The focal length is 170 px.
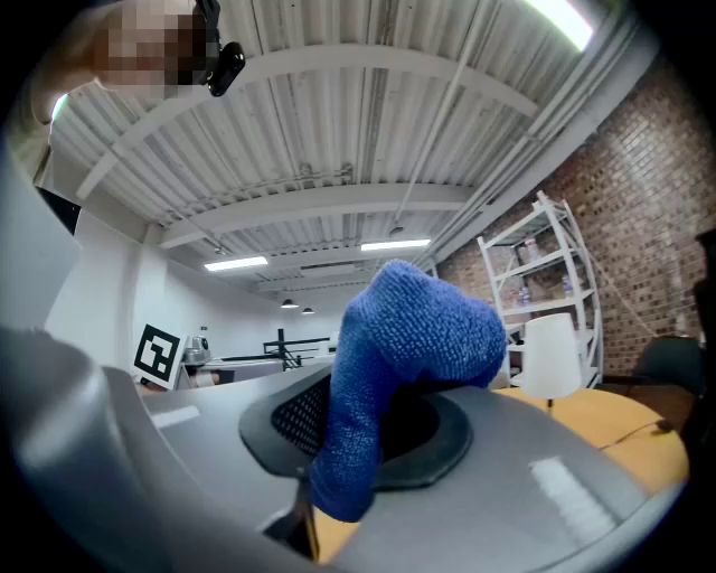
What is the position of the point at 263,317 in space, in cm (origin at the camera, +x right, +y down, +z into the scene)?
(-275.5, 107.5, 446.3)

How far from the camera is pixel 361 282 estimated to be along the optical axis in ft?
16.119

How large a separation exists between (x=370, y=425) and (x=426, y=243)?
3216 millimetres

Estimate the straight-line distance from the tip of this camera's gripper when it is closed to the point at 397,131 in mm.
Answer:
2169

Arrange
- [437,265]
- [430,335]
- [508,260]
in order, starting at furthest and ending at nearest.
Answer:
[437,265]
[508,260]
[430,335]

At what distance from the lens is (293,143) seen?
1.435m

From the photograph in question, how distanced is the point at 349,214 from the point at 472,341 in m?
2.946

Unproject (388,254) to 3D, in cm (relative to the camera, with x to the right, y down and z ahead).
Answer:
(75.9, -64.4, 415.0)

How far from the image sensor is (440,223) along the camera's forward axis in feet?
10.884

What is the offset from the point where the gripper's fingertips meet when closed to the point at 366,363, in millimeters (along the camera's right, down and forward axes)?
(11, -16, -36)

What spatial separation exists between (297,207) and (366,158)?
1.045m

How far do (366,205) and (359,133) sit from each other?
86.5cm

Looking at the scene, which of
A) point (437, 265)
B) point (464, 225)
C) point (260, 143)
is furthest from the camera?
point (437, 265)

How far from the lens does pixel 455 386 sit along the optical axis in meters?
0.063

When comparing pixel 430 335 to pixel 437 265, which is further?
pixel 437 265

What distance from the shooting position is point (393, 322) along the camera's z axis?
6.9cm

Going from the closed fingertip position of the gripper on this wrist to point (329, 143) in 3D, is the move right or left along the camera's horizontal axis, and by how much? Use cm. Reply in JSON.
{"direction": "left", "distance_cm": 30.5}

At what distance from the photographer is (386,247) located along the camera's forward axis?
9.652 ft

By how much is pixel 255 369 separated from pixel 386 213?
3035 millimetres

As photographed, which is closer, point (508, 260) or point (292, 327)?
point (508, 260)

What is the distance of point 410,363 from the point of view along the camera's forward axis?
0.220 ft

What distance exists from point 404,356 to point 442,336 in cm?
1.9

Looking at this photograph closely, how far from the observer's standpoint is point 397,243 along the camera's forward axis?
2.851m

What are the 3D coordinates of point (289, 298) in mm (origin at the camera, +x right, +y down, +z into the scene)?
(-2023, 526, 4710)

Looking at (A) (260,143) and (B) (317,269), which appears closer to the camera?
(A) (260,143)

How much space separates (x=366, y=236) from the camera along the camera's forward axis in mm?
3580

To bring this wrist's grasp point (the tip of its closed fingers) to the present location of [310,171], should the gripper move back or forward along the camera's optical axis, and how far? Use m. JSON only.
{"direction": "forward", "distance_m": 1.734}
